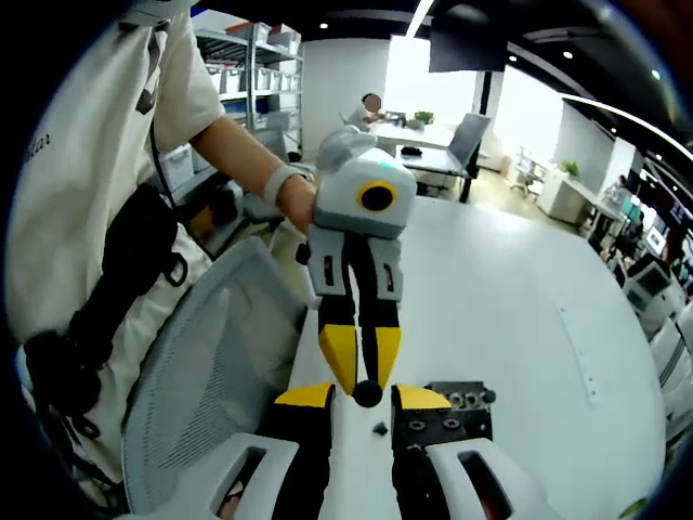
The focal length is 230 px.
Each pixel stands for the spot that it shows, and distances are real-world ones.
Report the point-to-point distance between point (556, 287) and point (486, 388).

That's roughly 42.9 centimetres.

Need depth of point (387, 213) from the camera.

Somewhere near 17.3 centimetres.

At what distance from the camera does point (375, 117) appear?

I'd estimate 285.0 centimetres.

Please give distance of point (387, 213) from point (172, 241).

Roughly 23.4 centimetres.

